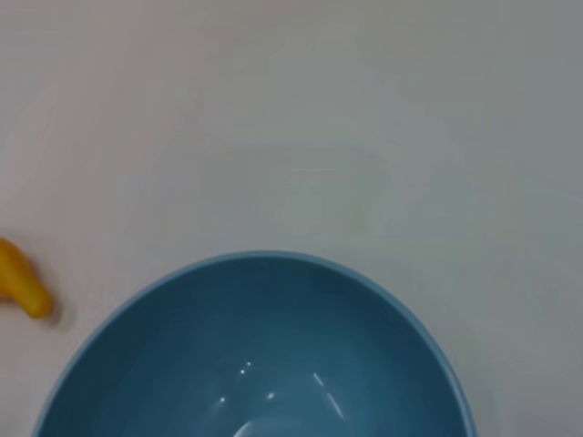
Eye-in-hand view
Who's farther from the camera here, pixel (357, 76) or the bowl at pixel (256, 356)? Answer in a sentence.
Comparing the bowl at pixel (256, 356) and pixel (357, 76), the more distant object is pixel (357, 76).
Find which of pixel (345, 104) and pixel (168, 54) lies farther from the camera. Answer in a sentence.
As for pixel (345, 104) and pixel (168, 54), the farther away is pixel (168, 54).
Pixel (20, 235) further away than pixel (446, 222)?
yes
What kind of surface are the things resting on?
They are on a plain, pale greyish-white surface.
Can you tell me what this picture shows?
A blue bowl sits on a plain pale surface, with a small yellow-orange object near the left edge.
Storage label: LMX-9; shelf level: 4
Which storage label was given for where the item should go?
The storage label given is LMX-9.
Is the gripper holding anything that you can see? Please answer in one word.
No
